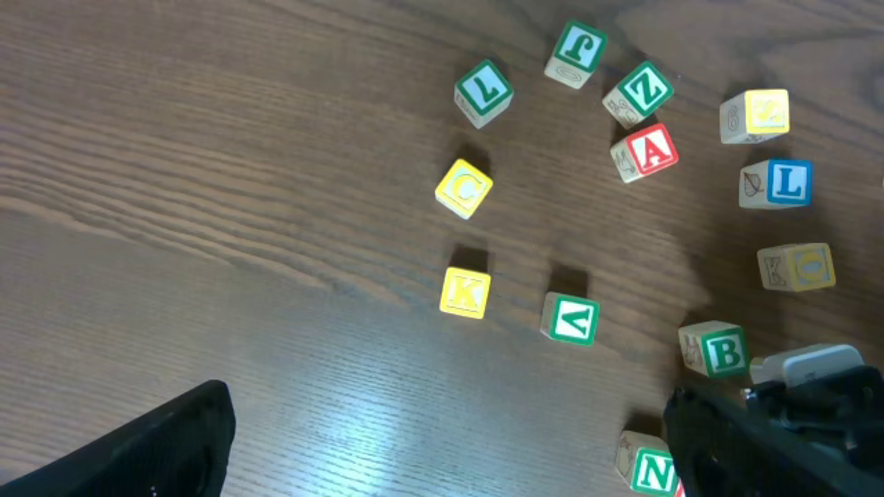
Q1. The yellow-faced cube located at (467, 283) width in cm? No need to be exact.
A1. Best guess: 3cm.

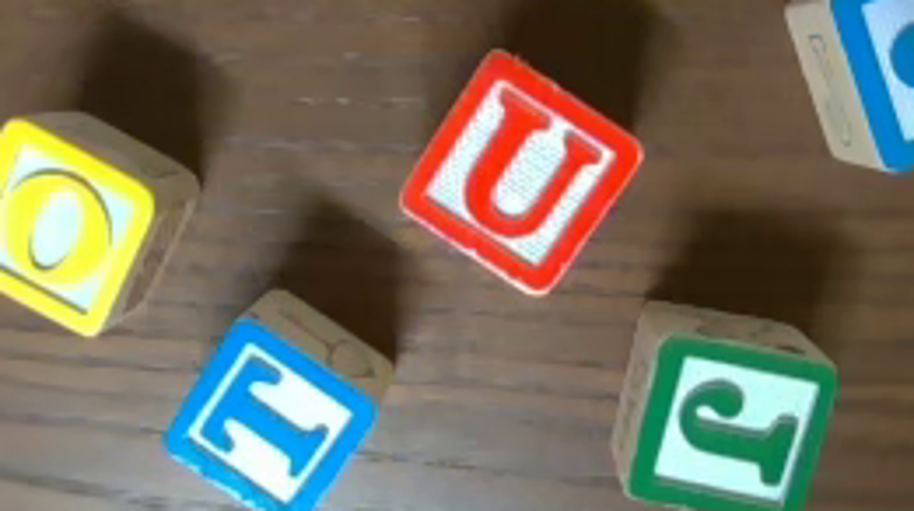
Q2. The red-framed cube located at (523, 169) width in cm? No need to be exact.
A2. Best guess: 3cm.

